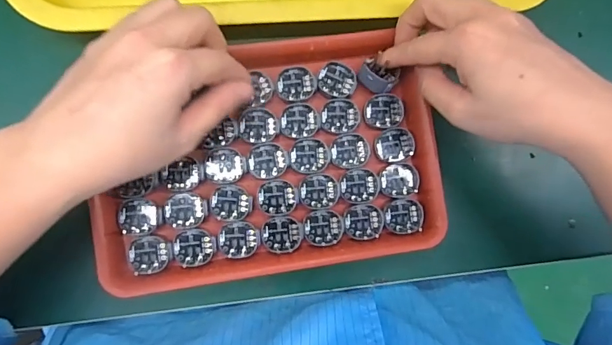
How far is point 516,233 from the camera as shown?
0.34 metres

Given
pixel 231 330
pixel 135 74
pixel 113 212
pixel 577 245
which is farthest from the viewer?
pixel 577 245

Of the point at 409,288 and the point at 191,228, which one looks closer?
the point at 191,228

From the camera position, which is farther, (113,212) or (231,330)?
(113,212)

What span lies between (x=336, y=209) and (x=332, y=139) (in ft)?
0.17

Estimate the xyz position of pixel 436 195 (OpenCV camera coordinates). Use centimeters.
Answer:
(9.3, 1.6, 30.9)

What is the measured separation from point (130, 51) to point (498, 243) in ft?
0.96

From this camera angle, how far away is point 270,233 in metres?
0.30

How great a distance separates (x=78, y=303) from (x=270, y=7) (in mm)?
243

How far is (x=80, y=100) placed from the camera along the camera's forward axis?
0.21 m

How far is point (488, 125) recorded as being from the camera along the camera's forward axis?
244mm

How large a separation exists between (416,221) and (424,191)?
23mm

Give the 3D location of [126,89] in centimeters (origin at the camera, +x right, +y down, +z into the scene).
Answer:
(-8.8, -4.1, 21.1)

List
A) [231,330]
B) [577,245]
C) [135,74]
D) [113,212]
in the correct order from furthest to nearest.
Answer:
[577,245] > [113,212] > [231,330] > [135,74]

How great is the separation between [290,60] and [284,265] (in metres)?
0.14

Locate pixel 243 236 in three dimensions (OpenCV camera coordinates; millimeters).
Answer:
(-43, 44, 300)

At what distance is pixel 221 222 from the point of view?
0.30m

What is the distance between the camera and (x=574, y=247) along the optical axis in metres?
0.33

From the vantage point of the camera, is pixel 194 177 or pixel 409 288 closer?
pixel 194 177

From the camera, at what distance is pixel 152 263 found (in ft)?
0.95

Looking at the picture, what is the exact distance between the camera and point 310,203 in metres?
0.31

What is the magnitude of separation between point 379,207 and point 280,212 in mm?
71

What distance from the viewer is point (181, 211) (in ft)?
0.97
